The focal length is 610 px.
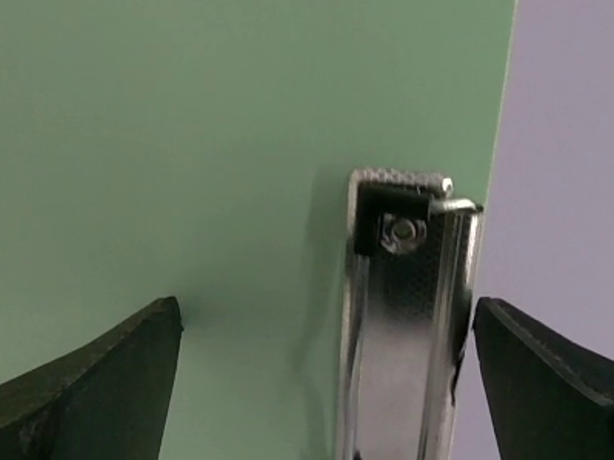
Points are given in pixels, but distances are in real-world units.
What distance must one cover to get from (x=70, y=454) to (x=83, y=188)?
6.8 centimetres

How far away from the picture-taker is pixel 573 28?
34.3cm

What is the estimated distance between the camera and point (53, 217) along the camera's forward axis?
0.143m

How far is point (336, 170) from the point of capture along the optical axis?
12.9 cm

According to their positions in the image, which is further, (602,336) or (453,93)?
(602,336)

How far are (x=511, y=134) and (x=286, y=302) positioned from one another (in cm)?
27.4

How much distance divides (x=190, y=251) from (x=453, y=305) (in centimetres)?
6.1

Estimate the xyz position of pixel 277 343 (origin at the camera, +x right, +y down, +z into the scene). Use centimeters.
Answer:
(-0.7, 2.7, 14.5)

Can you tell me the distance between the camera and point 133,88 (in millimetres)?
130

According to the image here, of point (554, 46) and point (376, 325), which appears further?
point (554, 46)

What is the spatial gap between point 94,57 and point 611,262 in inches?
13.84

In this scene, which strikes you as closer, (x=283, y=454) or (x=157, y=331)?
(x=157, y=331)

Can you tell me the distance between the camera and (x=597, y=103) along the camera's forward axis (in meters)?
0.352

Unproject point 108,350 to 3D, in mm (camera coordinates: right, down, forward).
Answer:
(-35, 21, 109)

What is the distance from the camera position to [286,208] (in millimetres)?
133

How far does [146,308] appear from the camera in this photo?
5.39 inches

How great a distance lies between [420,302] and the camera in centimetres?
12.9

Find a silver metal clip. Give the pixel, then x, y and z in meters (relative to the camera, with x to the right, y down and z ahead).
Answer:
(402, 346), at (0.021, 0.026, 0.134)
